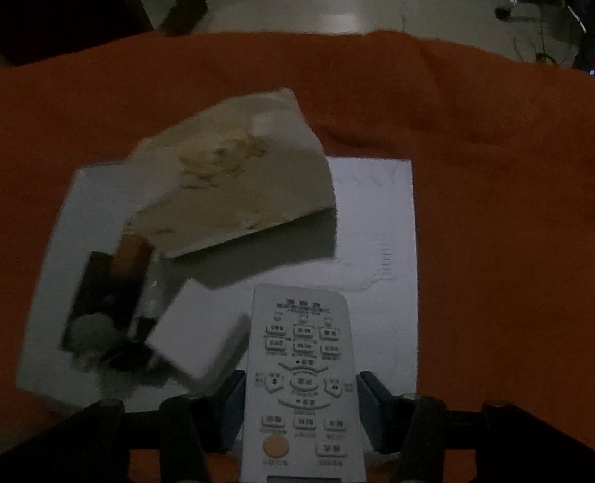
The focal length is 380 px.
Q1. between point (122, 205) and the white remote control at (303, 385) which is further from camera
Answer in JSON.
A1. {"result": "point (122, 205)"}

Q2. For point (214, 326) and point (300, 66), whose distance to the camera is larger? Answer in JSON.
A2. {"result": "point (300, 66)"}

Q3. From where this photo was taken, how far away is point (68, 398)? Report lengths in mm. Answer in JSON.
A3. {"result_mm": 267}

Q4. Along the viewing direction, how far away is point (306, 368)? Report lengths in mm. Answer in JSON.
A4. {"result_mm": 123}

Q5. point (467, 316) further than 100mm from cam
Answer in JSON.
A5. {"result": true}

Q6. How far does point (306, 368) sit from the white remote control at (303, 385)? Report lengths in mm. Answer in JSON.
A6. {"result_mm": 6}

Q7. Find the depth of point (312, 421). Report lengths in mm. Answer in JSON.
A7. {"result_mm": 110}

